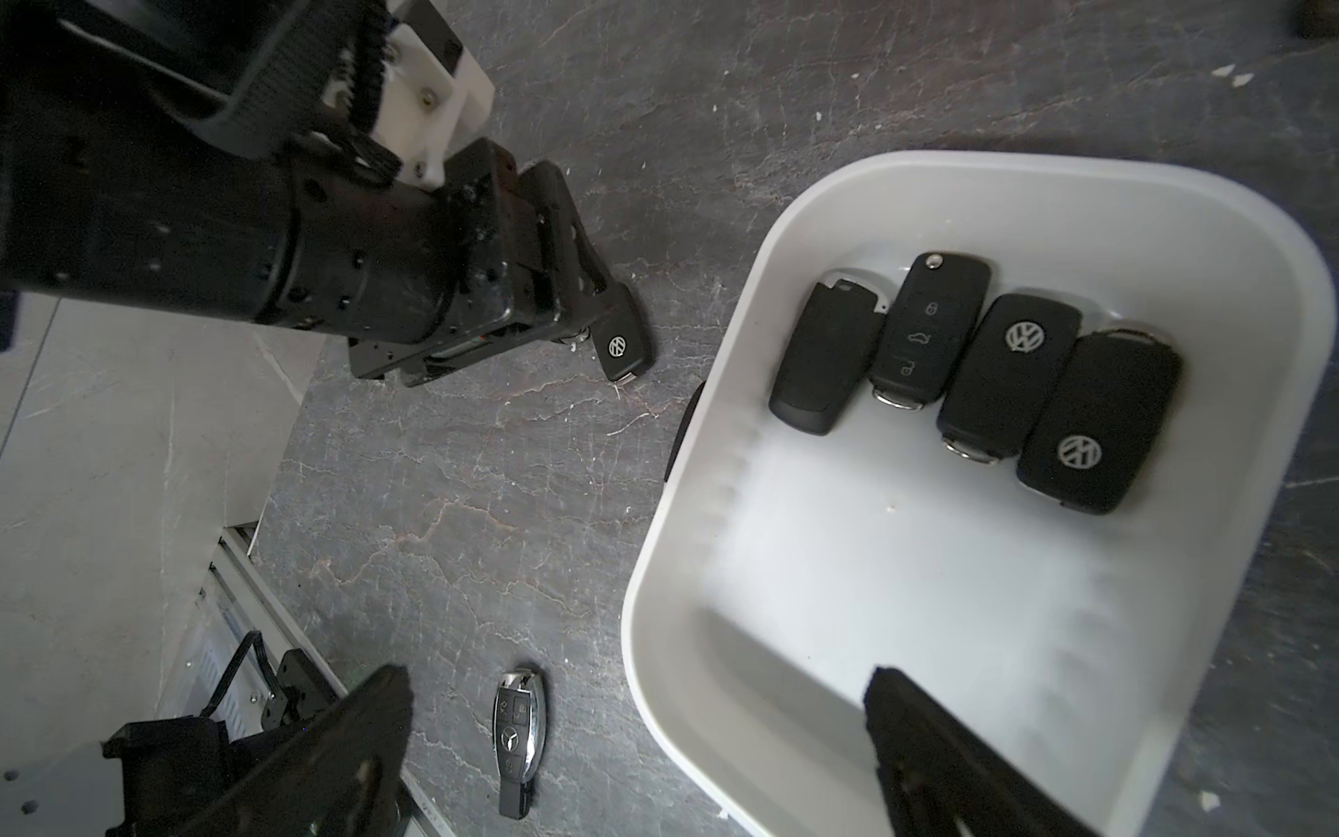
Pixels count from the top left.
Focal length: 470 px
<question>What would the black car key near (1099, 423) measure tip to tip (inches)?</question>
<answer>At its longest, the black car key near (1099, 423) measures roughly 2.6 inches.</answer>
